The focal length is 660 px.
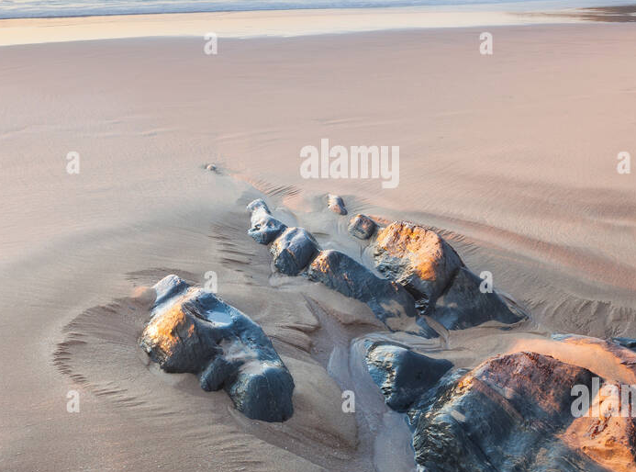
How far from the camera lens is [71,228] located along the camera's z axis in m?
4.17

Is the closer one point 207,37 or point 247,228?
point 247,228

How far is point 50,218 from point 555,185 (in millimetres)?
3628

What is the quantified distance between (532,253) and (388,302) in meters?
1.18

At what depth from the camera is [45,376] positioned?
273cm

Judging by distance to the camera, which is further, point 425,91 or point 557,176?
point 425,91

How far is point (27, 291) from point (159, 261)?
0.71 meters

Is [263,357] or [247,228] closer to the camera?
[263,357]

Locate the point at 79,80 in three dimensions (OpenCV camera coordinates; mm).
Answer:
(-3089, -2029, 8664)

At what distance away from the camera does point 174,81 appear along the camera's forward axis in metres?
8.71

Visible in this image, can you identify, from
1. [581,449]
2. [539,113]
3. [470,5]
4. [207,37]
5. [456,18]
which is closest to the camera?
[581,449]

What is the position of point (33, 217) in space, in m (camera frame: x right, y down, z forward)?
(-1.82, -0.13, 4.33)

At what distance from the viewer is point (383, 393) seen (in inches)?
110

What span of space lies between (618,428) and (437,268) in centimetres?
139

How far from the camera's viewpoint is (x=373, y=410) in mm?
2754

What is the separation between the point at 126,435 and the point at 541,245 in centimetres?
280

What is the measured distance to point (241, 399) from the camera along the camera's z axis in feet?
8.50

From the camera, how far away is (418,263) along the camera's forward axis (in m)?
3.52

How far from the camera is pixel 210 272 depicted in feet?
12.1

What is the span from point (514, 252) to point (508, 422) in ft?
6.25

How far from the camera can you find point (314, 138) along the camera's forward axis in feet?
20.7

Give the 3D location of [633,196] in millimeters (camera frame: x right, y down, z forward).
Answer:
(2356, -299, 4812)

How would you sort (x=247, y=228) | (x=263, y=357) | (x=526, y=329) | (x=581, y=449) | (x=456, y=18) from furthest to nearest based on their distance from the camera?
(x=456, y=18), (x=247, y=228), (x=526, y=329), (x=263, y=357), (x=581, y=449)
